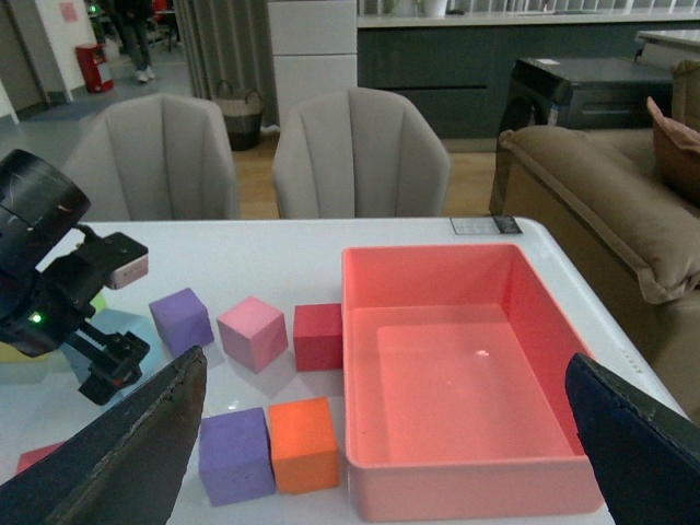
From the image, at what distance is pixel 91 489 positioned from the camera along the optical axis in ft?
0.205

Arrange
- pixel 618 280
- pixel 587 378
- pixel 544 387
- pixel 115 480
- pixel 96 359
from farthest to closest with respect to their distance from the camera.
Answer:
pixel 618 280 > pixel 544 387 > pixel 96 359 > pixel 587 378 > pixel 115 480

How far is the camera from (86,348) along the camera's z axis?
1.267ft

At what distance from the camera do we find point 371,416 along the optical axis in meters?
0.490

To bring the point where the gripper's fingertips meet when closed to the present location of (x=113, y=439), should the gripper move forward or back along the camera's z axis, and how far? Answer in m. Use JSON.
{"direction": "back", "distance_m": 0.031}

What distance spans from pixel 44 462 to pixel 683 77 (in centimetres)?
190.8

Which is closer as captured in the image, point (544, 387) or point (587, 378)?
point (587, 378)

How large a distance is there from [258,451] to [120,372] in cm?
15.1

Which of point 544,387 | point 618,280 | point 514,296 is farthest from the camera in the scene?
point 618,280

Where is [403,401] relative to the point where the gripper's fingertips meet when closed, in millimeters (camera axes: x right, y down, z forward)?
(53, 134, 407)

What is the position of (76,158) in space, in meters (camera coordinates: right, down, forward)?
(-0.681, -0.272, 1.071)

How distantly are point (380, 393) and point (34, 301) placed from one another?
0.357 m

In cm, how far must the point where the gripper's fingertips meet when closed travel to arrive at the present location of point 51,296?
33.4

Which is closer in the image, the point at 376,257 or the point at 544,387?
the point at 544,387

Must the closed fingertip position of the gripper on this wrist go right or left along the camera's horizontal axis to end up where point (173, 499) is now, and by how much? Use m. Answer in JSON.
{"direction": "left", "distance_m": 0.044}

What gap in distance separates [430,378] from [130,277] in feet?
1.164

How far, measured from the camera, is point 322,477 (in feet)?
1.356

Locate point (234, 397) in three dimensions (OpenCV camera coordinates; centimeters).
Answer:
(-13.9, 15.6, 52.1)

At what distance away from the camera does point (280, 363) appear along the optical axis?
56.6 centimetres

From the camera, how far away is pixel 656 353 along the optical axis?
0.952 meters

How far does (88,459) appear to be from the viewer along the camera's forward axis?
0.216 feet

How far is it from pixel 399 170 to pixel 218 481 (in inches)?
33.46

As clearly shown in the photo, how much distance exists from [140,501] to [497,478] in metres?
0.344

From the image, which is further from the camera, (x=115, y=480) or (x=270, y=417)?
(x=270, y=417)

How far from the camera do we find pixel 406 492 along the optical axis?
362 millimetres

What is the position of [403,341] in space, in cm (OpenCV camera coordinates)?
(7.1, 10.1, 59.3)

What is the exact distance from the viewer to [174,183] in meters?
1.142
